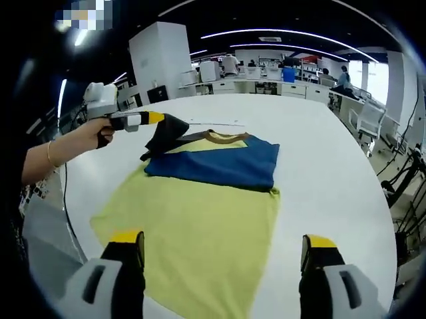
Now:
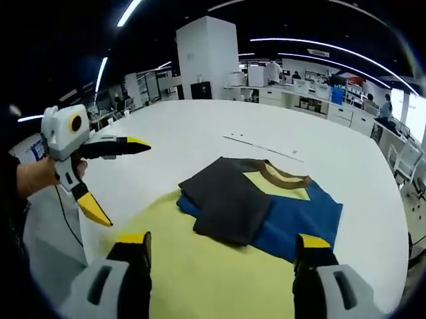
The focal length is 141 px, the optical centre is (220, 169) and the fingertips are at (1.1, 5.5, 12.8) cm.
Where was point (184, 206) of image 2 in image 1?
[150, 170]
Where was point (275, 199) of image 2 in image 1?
[218, 151]
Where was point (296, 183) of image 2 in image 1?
[234, 138]
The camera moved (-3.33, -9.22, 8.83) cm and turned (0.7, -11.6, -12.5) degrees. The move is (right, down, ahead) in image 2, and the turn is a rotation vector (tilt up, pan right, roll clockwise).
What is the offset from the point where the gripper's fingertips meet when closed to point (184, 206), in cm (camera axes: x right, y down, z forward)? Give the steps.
Same point in image 1: (150, 170)
Lens distortion: small
With the camera's turn undone = (150, 170) rotated by (-0.7, 11.6, 12.5) degrees = (184, 160)
Disparity in y = 160 - 206 = -46 px
Pixels from centre = 160 - 169 = -9 px
Depth = (focal length * move down - pixels from centre * move ahead) / disparity = (141 * (-9.22) - (-9) * 8.83) / (-46) = (-1300.02 - (-79.47)) / (-46) = -1220.55 / (-46) = 26.5 cm
Right of the camera: about -7.2 cm
Down from the camera: about 7.3 cm
From the fingertips = (right, down, depth) - fingertips = (-7.2, 7.3, 26.5) - (1.1, 5.5, 12.8) = (-8.3, 1.8, 13.7) cm
If I closed now, would that point be between the fingertips? no
